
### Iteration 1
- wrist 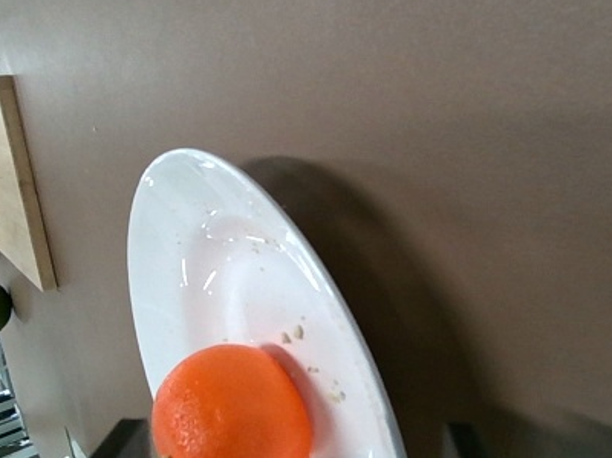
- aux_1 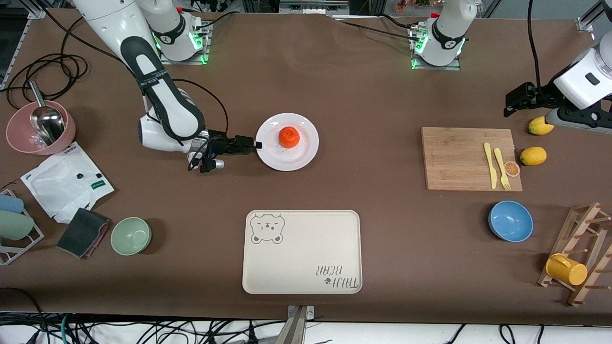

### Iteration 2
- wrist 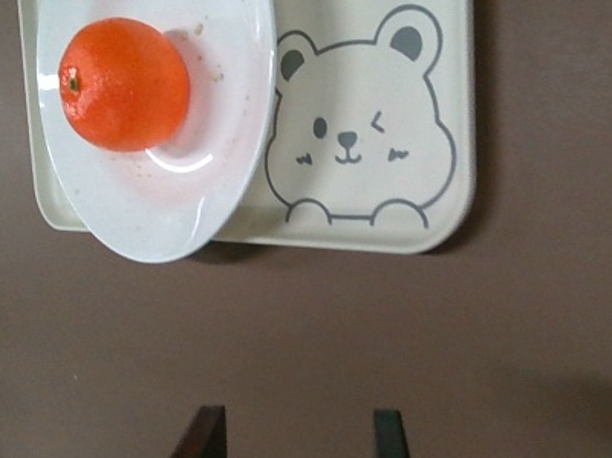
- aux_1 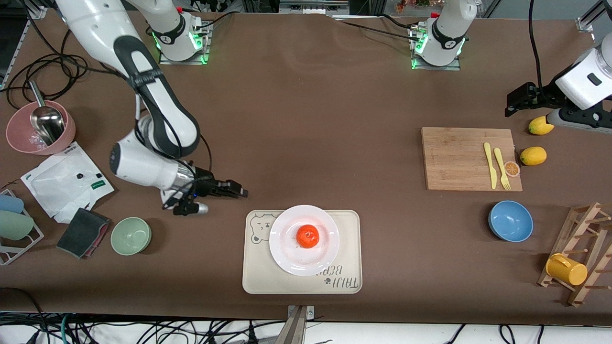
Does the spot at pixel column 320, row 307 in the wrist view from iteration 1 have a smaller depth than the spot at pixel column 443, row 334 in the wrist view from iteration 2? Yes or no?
yes

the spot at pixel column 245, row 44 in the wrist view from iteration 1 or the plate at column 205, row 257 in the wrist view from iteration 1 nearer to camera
the spot at pixel column 245, row 44 in the wrist view from iteration 1

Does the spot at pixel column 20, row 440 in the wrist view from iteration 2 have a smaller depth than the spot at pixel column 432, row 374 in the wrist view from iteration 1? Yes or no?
no

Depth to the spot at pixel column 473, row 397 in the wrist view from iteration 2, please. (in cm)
26.8cm

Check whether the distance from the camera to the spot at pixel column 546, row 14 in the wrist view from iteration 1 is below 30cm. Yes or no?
yes

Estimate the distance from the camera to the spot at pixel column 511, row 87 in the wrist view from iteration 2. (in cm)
24.1cm

